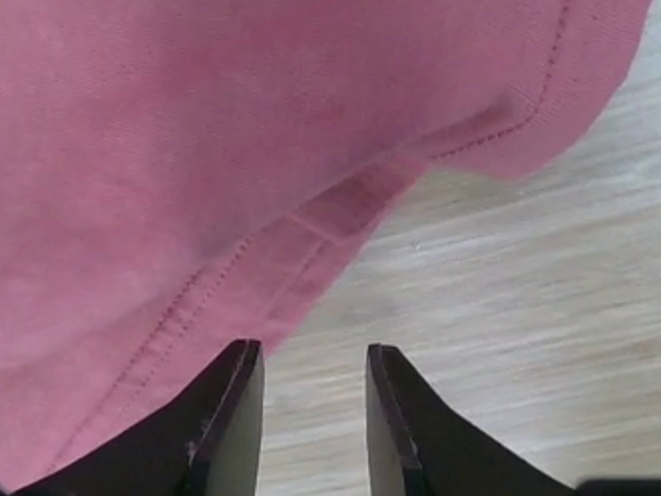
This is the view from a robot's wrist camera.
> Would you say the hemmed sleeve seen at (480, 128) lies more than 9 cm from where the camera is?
yep
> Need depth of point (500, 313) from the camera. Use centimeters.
about 18.7 cm
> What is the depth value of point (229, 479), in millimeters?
about 101 mm
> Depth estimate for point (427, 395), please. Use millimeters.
about 112 mm
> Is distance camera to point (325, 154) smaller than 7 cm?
nope
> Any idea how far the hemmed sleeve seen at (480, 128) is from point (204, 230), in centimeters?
about 6.6 cm
